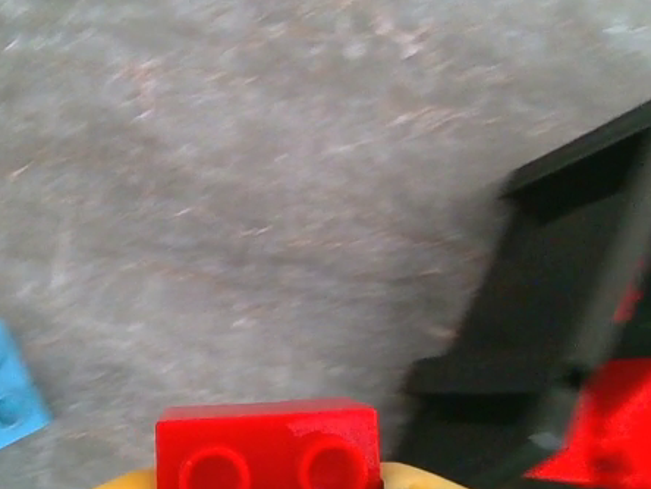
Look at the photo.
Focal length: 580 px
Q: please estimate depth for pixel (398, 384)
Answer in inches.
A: 8.2 inches
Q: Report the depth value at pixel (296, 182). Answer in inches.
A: 8.4 inches
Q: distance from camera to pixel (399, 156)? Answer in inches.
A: 9.1 inches
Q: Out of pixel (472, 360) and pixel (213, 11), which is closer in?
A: pixel (472, 360)
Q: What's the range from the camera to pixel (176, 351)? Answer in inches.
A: 7.2 inches
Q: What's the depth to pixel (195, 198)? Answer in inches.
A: 7.8 inches
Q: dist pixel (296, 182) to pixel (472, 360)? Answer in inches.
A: 3.4 inches
